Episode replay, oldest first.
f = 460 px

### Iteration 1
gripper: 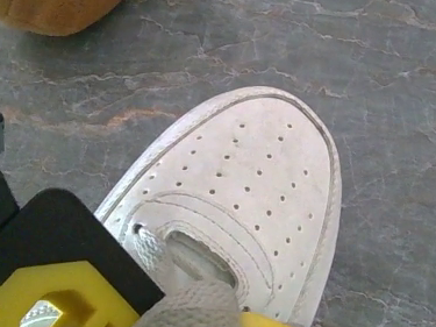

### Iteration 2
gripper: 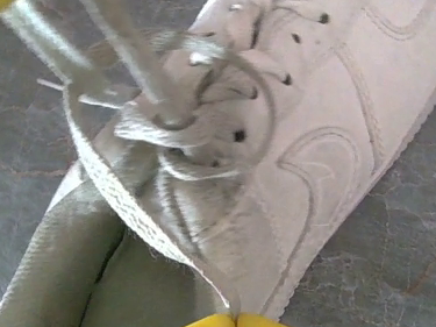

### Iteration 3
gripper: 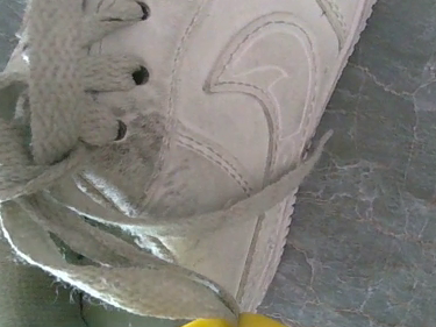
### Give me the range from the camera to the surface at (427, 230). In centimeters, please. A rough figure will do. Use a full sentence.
The picture puts the surface at (427, 230) at a depth of 17 centimeters.

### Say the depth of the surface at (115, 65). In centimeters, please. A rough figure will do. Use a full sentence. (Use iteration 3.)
The surface at (115, 65) appears at a camera distance of 10 centimeters.

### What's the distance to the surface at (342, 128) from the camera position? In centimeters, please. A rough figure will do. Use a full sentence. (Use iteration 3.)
The camera is separated from the surface at (342, 128) by 18 centimeters.

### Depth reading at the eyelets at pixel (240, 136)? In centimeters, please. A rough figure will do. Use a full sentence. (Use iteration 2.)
The distance between the lens and the eyelets at pixel (240, 136) is 12 centimeters.

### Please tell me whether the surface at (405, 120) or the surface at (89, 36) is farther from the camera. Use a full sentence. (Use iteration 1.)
Of the two, the surface at (405, 120) and the surface at (89, 36), the farther is the surface at (89, 36).

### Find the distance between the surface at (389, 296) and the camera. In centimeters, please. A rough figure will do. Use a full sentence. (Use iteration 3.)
The estimated depth of the surface at (389, 296) from the camera is 19 centimeters.

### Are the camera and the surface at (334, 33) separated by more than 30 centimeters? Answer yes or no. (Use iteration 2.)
no

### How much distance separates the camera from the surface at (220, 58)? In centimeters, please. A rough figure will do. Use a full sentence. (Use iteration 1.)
Relative to the camera, the surface at (220, 58) sits at a depth of 28 centimeters.

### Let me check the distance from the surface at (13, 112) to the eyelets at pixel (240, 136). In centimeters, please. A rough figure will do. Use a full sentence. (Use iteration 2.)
The Euclidean distance from the surface at (13, 112) to the eyelets at pixel (240, 136) measures 19 centimeters.

